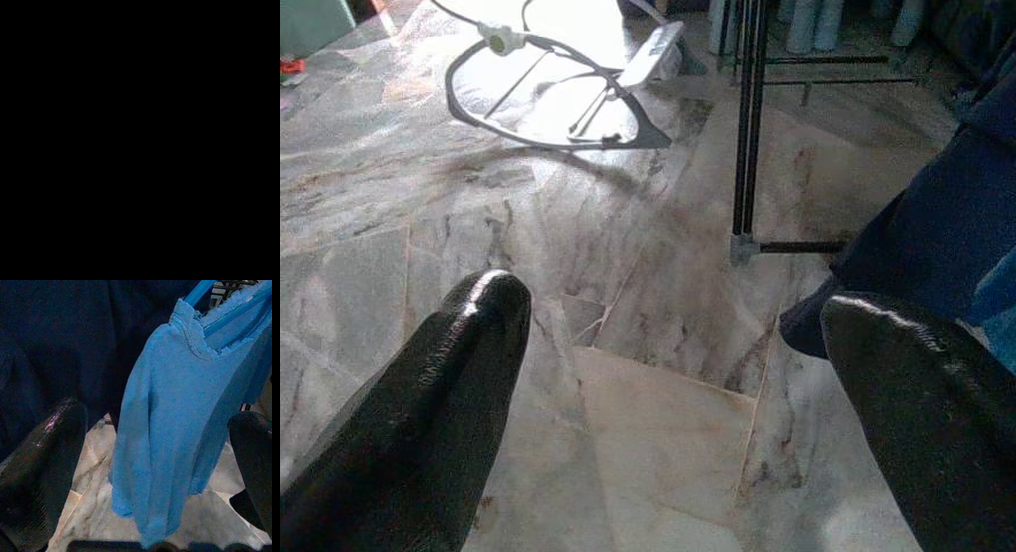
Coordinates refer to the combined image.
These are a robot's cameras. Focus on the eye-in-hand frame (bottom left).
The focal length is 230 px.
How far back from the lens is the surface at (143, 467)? The depth is 26.7 centimetres.
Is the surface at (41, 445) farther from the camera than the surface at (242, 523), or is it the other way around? I'd go with the surface at (242, 523).
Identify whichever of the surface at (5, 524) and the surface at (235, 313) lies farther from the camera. the surface at (235, 313)
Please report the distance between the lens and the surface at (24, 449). Approximately 6.6 centimetres.
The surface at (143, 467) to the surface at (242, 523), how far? Just about 66.1 centimetres.
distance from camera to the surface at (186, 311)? It's about 19.2 centimetres away.
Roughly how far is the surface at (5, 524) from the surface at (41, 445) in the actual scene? I'd say 2.1 centimetres.
